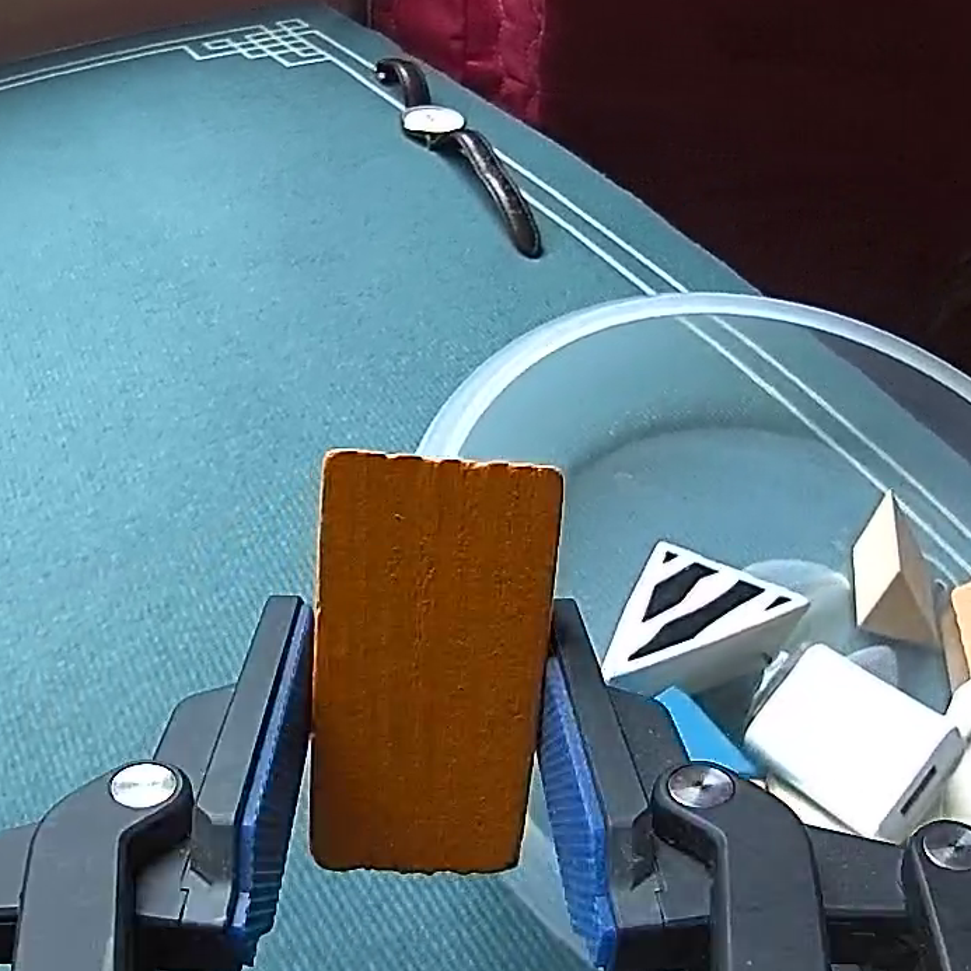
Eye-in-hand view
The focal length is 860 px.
I need the width of the orange wooden block at column 432, row 638. (Unit: centimeters) A rough figure will do. Say it as you would aloud.
three centimetres
